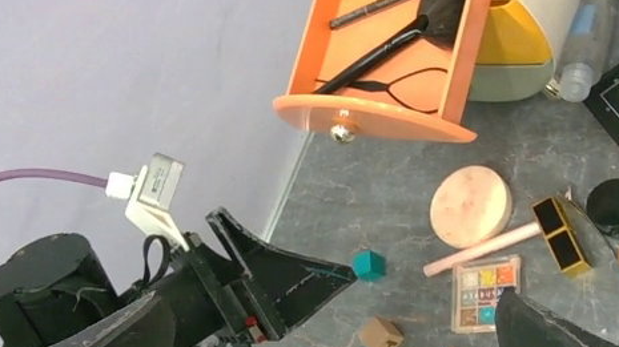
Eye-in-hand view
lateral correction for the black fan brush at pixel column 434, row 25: Right.
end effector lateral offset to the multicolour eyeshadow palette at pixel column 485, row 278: 14.6 centimeters to the right.
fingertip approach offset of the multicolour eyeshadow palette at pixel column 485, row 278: 24.9 centimeters.
